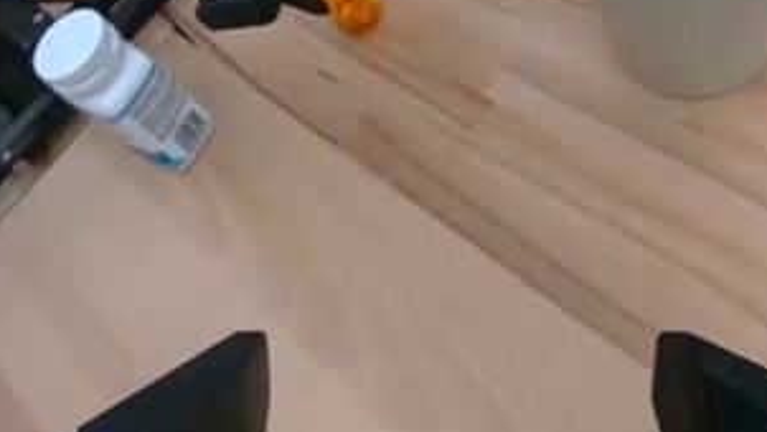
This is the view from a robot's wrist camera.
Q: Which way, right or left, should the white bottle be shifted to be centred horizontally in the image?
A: Right
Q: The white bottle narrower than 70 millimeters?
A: Yep
